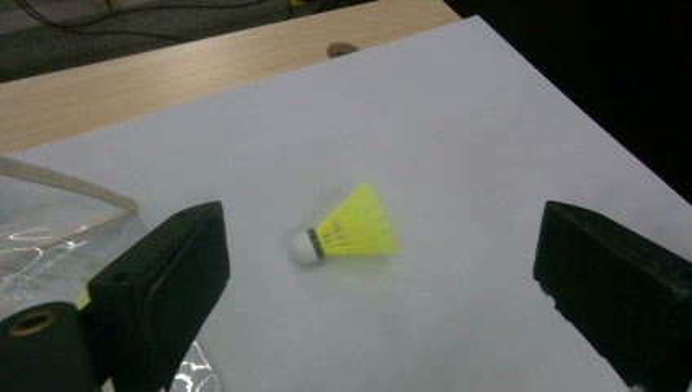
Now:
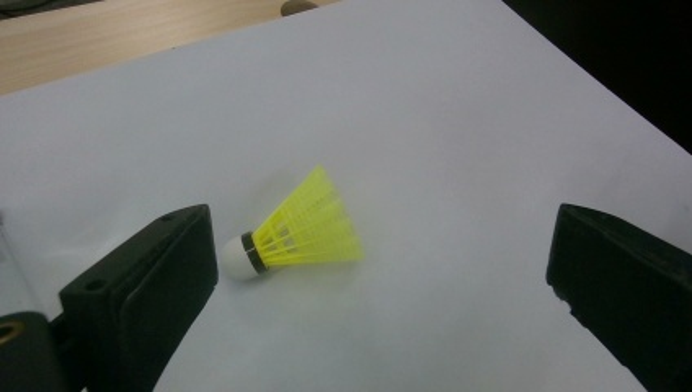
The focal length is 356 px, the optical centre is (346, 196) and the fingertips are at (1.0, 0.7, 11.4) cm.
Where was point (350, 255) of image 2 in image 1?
[388, 248]
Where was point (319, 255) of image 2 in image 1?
[364, 247]
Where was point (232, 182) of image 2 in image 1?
[296, 191]
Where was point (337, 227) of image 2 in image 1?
[379, 228]
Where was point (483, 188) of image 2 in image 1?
[492, 201]
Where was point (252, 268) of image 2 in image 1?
[314, 255]
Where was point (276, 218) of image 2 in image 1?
[334, 219]
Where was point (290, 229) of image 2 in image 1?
[344, 228]
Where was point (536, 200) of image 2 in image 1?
[533, 212]
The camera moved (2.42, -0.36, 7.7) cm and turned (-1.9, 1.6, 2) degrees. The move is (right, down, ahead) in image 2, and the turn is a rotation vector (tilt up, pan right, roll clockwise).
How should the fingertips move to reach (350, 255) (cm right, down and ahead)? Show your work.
Same point in image 1: (388, 248)
Lens distortion: small
With the camera's turn undone = (388, 248) rotated by (1.9, -1.6, -2) degrees = (379, 235)
Parallax in x = 379 - 350 = 29 px
Pixels from centre = 379 - 346 = 33 px
Depth = (focal length * move right - pixels from centre * move ahead) / parallax = (356 * 2.42 - 33 * 7.7) / 29 = (861.52 - 254.1) / 29 = 607.42 / 29 = 20.9 cm
Right of the camera = (x - centre x) * depth / focal length = (350 - 346) * 20.9 / 356 = 0.2 cm
Down from the camera = (y - centre y) * depth / focal length = (255 - 196) * 20.9 / 356 = 3.5 cm
Offset = (right, down, depth) - fingertips = (0.2, 3.5, 20.9) - (1.0, 0.7, 11.4) = (-0.8, 2.8, 9.5) cm
Is that point where the fingertips would close? no
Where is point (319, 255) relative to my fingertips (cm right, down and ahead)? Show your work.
Same point in image 1: (364, 247)
Lens distortion: small
With the camera's turn undone = (364, 247) rotated by (1.9, -1.6, -2) degrees = (356, 234)
Parallax in x = 356 - 319 = 37 px
Pixels from centre = 356 - 346 = 10 px
Depth = (focal length * move right - pixels from centre * move ahead) / parallax = (356 * 2.42 - 10 * 7.7) / 37 = (861.52 - 77) / 37 = 784.52 / 37 = 21.2 cm
Right of the camera = (x - centre x) * depth / focal length = (319 - 346) * 21.2 / 356 = -1.6 cm
Down from the camera = (y - centre y) * depth / focal length = (255 - 196) * 21.2 / 356 = 3.5 cm
Offset = (right, down, depth) - fingertips = (-1.6, 3.5, 21.2) - (1.0, 0.7, 11.4) = (-2.6, 2.8, 9.8) cm
Is that point where the fingertips would close? no
